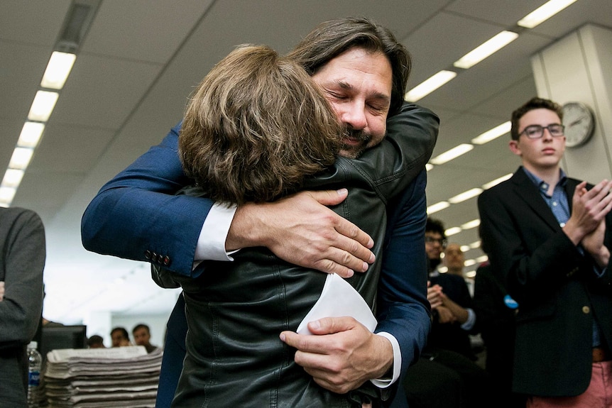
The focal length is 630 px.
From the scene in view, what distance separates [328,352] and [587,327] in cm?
133

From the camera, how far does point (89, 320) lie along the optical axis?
2272 centimetres

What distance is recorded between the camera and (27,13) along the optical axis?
14.3 ft

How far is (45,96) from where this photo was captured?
5660 mm

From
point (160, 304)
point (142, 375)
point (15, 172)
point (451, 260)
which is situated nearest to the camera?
point (142, 375)

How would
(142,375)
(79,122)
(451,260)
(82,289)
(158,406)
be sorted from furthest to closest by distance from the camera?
(82,289)
(79,122)
(451,260)
(142,375)
(158,406)

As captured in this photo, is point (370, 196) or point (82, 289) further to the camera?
point (82, 289)

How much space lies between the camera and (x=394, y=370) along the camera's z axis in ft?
3.47

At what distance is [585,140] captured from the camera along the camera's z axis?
461 centimetres

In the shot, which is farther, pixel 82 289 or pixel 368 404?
pixel 82 289

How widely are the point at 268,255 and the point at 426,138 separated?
0.46 meters

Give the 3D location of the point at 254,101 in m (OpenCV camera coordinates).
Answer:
(-0.08, -0.15, 0.95)

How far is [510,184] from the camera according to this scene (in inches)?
89.0

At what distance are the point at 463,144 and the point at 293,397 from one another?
6.77 meters

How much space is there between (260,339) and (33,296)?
3.35ft

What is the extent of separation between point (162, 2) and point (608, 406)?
11.8 ft

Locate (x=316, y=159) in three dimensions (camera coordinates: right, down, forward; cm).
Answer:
(2, -7, 100)

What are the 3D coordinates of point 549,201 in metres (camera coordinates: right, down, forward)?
(0.89, -0.01, 2.29)

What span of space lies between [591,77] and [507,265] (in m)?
3.22

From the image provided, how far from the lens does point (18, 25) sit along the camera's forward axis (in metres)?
4.50

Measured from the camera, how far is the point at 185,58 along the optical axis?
5098mm

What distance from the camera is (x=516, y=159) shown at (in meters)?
8.16

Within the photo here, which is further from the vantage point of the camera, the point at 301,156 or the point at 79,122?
the point at 79,122
